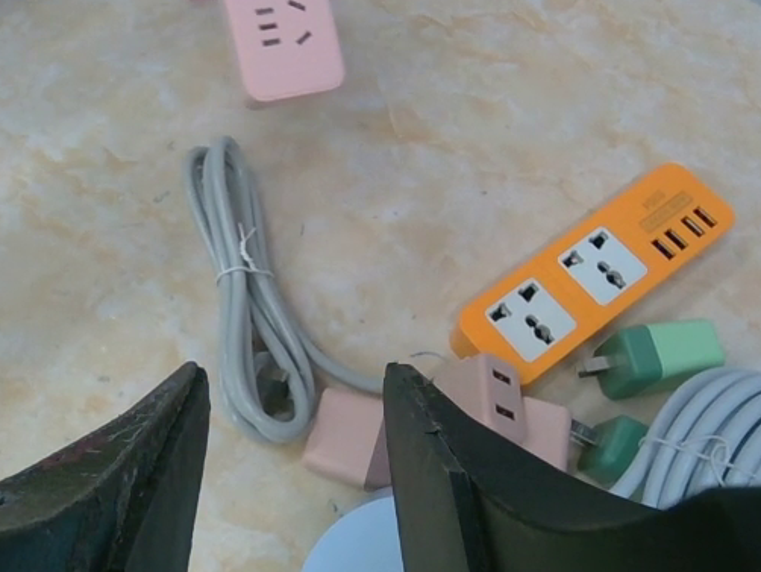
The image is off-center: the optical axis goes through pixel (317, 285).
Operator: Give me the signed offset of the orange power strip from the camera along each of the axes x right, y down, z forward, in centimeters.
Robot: (10.8, 1.6, 32.8)
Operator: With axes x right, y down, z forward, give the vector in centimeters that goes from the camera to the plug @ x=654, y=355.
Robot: (15.6, 3.3, 30.3)
